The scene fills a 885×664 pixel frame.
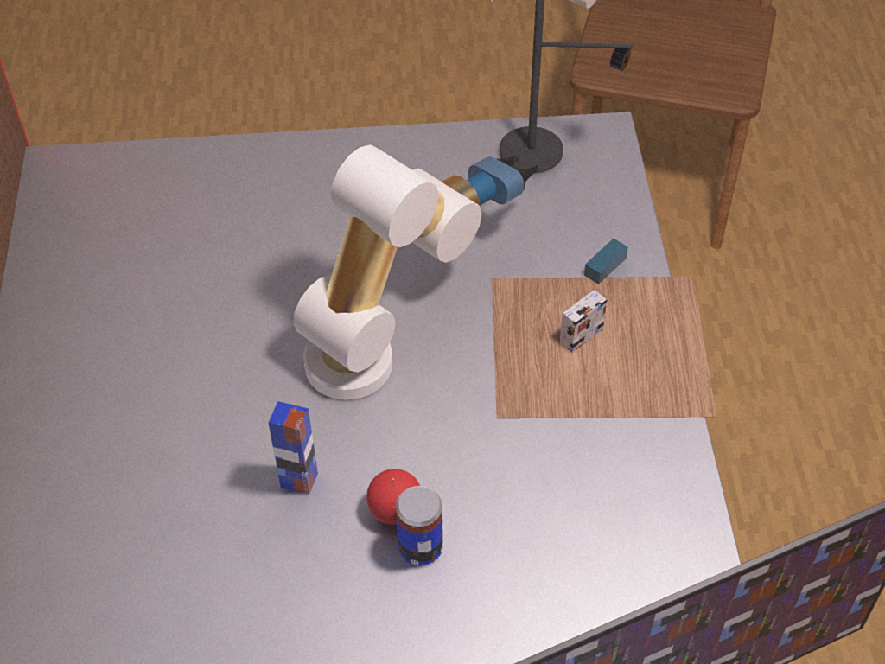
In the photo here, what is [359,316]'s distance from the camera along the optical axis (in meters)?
2.047

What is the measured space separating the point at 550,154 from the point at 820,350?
1.030 meters

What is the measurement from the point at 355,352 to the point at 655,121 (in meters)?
1.849

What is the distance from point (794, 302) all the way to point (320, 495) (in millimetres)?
1627

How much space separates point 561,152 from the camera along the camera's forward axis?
97.97 inches

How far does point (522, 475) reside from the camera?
205.8cm

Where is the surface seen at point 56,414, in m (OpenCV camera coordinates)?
(-0.619, 0.132, 2.137)

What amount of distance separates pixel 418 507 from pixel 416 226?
1.387 ft

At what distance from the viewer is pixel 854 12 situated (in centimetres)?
394.3

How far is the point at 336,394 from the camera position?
7.016 ft

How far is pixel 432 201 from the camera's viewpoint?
1.995 m

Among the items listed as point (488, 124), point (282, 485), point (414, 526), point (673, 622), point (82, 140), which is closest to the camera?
point (673, 622)

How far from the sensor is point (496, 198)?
2.246 meters

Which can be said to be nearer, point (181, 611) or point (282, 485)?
point (181, 611)

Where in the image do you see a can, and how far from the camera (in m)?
[419,526], 1.868 m

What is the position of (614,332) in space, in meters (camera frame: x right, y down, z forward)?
(0.287, 0.001, 2.233)

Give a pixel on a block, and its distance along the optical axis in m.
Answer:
(606, 261), 2.294 m

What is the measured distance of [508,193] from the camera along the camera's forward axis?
2.220 m

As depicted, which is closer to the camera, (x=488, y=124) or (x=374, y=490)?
(x=374, y=490)
